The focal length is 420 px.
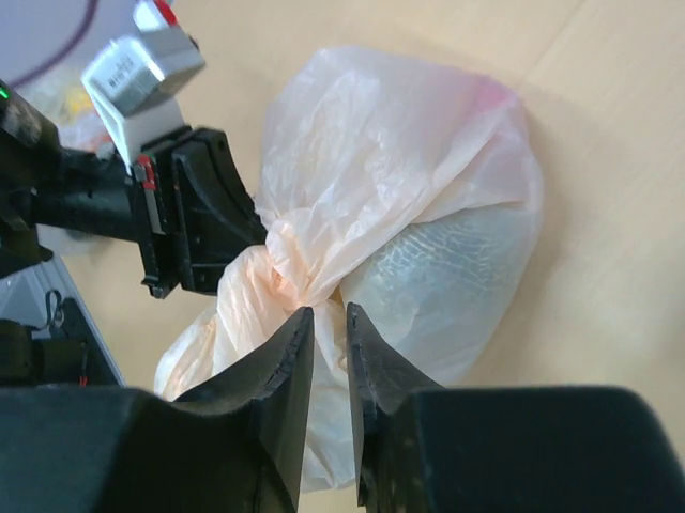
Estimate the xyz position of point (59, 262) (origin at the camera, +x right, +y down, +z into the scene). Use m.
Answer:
(-0.455, 0.004, 0.668)

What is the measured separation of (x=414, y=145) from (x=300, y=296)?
11.0 cm

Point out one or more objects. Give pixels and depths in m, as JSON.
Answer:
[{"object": "knot", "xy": [287, 262], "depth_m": 0.247}]

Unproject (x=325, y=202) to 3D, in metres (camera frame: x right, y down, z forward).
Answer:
(-0.011, -0.033, 0.249)

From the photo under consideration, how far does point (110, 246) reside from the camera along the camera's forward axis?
0.600 meters

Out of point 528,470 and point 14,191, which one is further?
point 14,191

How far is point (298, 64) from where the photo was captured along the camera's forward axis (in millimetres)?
453

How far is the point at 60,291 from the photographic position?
655mm

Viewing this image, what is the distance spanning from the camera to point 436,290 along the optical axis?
0.813 feet

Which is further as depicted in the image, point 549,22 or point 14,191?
point 549,22

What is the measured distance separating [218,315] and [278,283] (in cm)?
3.9

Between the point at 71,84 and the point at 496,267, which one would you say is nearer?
the point at 496,267

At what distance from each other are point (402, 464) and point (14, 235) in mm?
320

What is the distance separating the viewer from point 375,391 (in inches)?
2.94

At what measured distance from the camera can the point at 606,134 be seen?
294mm

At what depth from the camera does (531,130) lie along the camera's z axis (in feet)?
1.048

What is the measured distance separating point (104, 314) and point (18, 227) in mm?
362

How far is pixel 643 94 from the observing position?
0.933 ft
